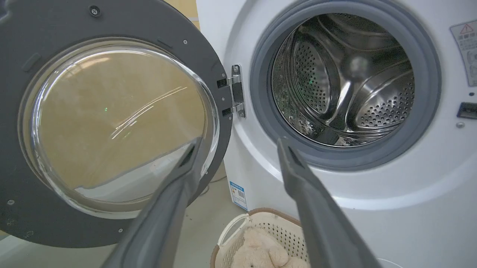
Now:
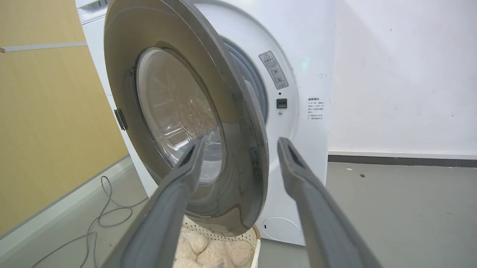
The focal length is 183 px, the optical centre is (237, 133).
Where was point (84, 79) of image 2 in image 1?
hidden
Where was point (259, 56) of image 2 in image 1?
[451, 27]
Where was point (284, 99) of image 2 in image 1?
[476, 106]
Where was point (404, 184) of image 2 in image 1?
out of view
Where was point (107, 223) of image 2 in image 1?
hidden
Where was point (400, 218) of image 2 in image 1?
out of view
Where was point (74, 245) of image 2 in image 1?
hidden
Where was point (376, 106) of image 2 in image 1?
out of view
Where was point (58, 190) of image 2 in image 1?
[153, 152]
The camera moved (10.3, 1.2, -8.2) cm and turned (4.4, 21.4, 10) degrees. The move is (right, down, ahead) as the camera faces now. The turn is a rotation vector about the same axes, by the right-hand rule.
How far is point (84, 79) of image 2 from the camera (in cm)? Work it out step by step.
Match in image 1: hidden, so can't triangulate
Depth ≈ 95.6 cm
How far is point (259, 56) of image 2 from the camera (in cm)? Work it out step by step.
Match in image 1: (451, 27)
Lens distortion: too large to triangulate
Depth ≈ 37.9 cm
